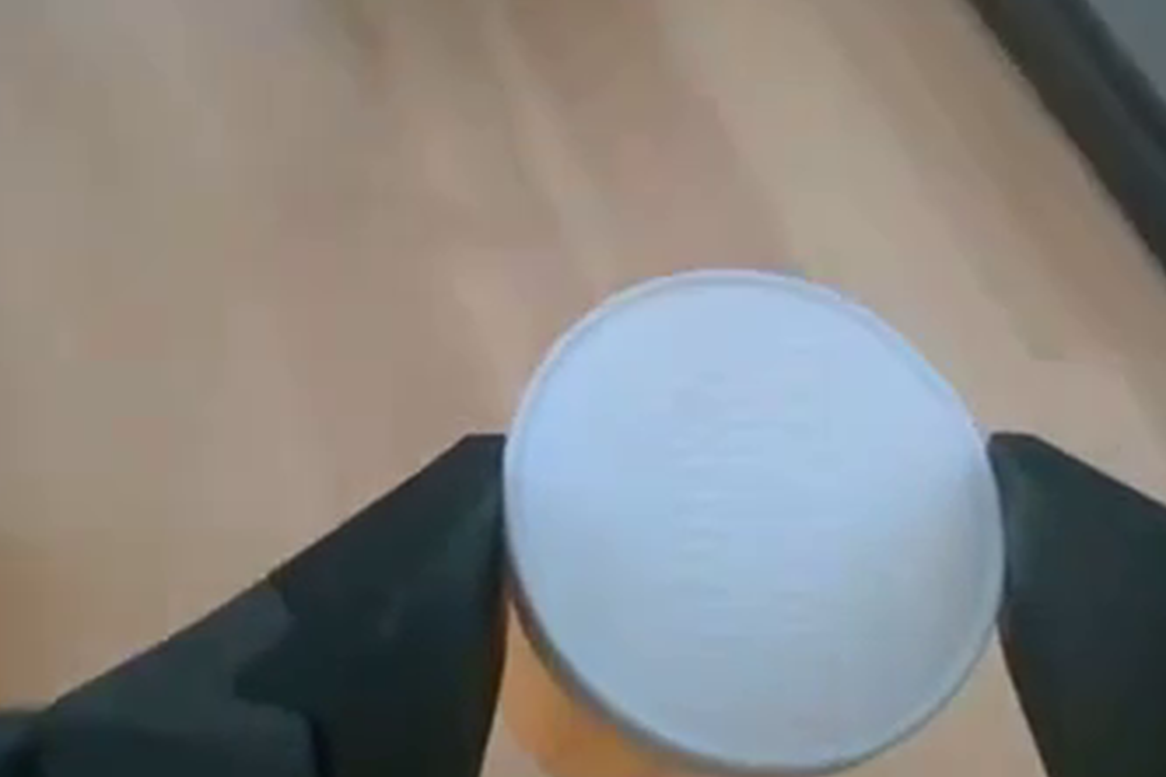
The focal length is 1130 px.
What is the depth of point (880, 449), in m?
0.097
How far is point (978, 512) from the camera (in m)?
0.096
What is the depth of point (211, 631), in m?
0.067
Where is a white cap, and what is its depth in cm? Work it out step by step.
Location: (754, 512)
Edge pixels: (505, 535), (1003, 535)
Apparent size = 1003 - 505 = 498 px
True size ~ 4.2 cm
Distance from the camera = focal length * true size / apparent size = 1130 * 4.2 / 498 = 9.5 cm
